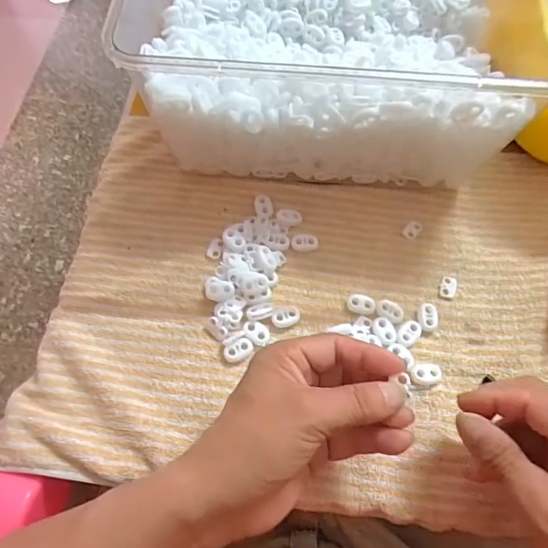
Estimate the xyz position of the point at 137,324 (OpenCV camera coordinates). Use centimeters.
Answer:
(-10.6, 3.9, 34.3)

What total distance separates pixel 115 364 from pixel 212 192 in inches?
6.55

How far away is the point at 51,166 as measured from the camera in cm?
103.0

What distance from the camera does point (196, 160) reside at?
0.372 metres

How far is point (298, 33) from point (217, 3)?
0.077m

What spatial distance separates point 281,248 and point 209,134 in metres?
0.107

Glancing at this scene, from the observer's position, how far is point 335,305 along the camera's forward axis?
356 millimetres

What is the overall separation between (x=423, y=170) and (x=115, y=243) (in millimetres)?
266

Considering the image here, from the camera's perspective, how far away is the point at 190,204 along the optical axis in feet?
1.278

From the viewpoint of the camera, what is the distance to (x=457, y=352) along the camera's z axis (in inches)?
13.52

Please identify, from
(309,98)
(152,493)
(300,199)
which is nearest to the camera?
(152,493)

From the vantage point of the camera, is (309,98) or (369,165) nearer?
(309,98)

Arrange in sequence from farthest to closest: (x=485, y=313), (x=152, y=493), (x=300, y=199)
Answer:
1. (x=300, y=199)
2. (x=485, y=313)
3. (x=152, y=493)

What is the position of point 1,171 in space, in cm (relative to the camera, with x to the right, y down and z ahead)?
(-61.8, -23.2, 100.9)

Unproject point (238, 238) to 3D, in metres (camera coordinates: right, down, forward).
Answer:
(-0.029, -0.029, 0.365)

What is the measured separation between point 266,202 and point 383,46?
0.533 feet

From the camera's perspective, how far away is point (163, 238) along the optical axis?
1.235ft

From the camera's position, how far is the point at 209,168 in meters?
0.381

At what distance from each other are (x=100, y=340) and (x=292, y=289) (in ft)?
0.503

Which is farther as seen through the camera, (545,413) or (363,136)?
(363,136)

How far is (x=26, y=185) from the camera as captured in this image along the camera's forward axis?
100.6 cm

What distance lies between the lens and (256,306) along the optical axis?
13.57 inches

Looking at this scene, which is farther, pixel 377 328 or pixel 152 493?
pixel 377 328
